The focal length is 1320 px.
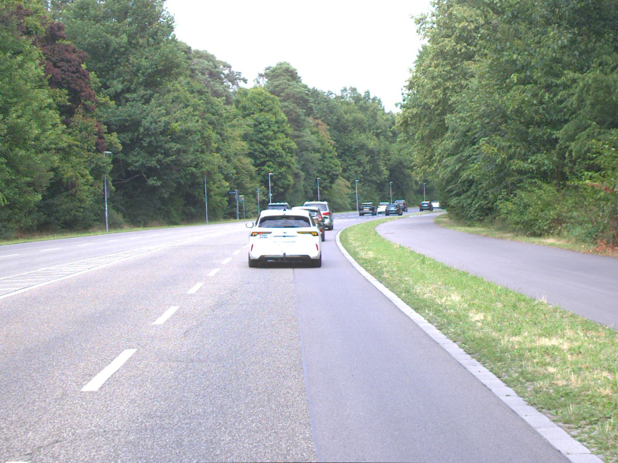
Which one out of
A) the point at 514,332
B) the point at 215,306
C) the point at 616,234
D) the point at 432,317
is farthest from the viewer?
the point at 616,234

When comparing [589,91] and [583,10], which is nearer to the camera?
[589,91]

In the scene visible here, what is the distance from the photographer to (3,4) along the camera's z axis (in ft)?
219

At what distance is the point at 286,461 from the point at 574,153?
43.5 metres

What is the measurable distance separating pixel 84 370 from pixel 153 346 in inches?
80.0

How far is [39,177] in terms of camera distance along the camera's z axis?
68475 millimetres

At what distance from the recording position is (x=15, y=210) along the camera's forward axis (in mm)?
68117

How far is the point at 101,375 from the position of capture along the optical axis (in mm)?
11701

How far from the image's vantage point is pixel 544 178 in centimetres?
4384

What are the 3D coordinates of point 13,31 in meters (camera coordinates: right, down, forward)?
(-15.45, -10.40, 69.07)

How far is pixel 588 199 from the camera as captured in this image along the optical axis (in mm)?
43618

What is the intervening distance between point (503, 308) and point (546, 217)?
2692cm

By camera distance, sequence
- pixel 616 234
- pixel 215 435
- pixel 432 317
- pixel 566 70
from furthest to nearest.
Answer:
pixel 566 70 > pixel 616 234 > pixel 432 317 > pixel 215 435

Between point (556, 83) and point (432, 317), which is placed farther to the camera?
point (556, 83)

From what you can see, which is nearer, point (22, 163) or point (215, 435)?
point (215, 435)

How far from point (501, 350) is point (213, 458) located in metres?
5.90

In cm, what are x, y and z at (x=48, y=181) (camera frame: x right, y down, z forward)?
(-1424, -275, 7237)

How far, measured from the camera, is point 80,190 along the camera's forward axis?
79.1 meters

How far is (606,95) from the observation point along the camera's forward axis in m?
42.0

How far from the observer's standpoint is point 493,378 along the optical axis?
11634mm

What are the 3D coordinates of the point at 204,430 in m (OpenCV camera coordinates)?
(-0.70, 1.33, 8.90)

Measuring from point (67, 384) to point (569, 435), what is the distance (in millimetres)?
4361

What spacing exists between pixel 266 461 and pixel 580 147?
34.8 meters
